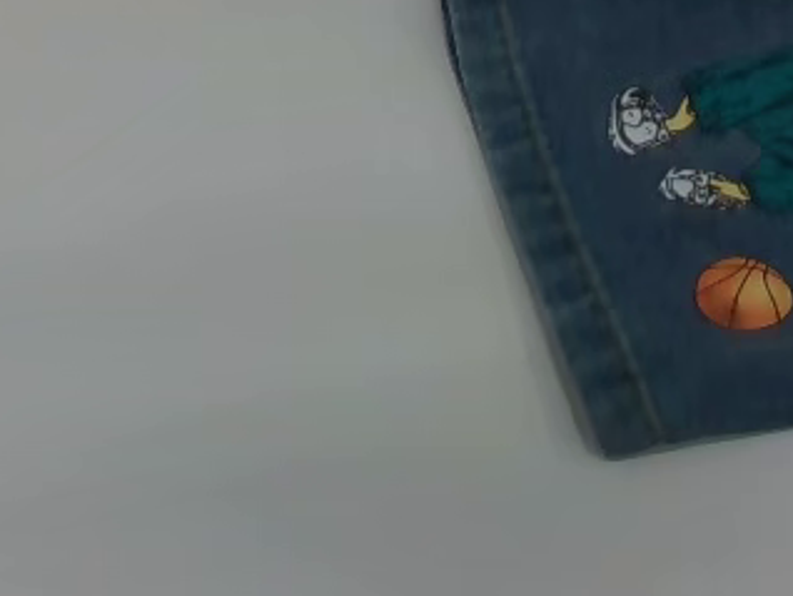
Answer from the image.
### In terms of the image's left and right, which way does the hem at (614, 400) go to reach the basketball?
right

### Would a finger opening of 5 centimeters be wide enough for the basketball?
yes

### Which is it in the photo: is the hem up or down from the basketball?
down

